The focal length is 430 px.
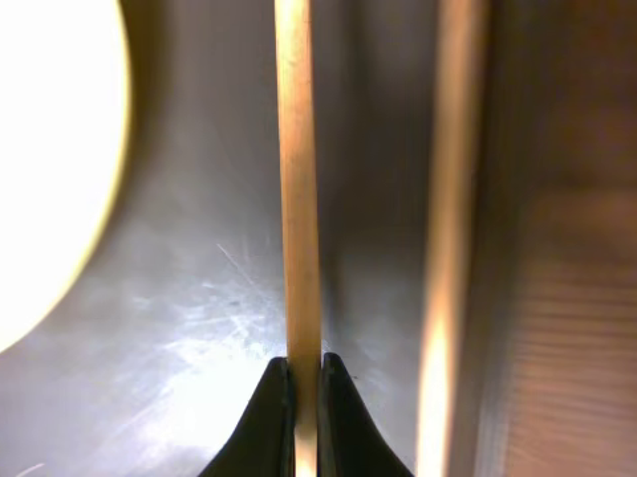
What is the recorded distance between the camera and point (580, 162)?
5.09 inches

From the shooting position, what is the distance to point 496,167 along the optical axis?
0.129 meters

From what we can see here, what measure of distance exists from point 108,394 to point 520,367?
0.135 metres

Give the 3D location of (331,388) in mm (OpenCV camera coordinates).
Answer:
(2, 27, 79)

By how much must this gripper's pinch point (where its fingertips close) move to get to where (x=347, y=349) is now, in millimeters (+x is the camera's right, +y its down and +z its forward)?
(14, 1, 42)

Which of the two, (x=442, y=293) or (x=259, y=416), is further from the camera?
(x=442, y=293)

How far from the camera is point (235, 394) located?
140 mm

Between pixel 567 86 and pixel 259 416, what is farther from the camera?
pixel 567 86

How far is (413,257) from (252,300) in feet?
0.170

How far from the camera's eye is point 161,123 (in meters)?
0.131

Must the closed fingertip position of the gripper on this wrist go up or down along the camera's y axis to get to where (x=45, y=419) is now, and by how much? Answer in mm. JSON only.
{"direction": "down", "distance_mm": 28}

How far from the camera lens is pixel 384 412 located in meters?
0.138

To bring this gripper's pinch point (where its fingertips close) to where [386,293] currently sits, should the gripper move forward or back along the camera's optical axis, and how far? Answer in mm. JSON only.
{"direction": "forward", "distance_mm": 40}

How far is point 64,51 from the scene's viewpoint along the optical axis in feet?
0.405

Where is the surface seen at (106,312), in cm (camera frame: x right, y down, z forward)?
(-7.0, 2.4, 13.8)

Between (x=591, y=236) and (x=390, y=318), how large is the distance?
0.212 feet

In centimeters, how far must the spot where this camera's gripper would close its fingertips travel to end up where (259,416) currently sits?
2.9

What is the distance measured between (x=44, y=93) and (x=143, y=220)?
0.048 metres

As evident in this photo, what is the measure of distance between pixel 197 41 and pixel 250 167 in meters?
0.041

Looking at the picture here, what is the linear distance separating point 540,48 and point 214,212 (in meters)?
0.107

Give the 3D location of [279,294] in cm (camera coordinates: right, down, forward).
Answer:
(-1.2, 1.8, 13.6)

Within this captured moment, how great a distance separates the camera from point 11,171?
0.422ft

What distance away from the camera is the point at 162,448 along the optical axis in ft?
0.469

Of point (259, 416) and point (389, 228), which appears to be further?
point (389, 228)

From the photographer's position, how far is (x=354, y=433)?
0.063 metres
